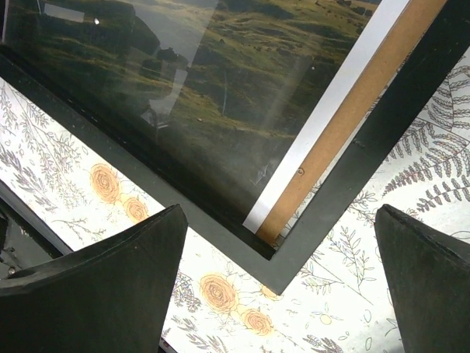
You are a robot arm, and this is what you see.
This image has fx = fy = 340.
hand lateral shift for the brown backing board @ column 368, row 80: 49 millimeters right
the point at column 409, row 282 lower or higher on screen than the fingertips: lower
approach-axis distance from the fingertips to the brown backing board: 76 millimeters
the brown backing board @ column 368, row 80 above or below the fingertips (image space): above
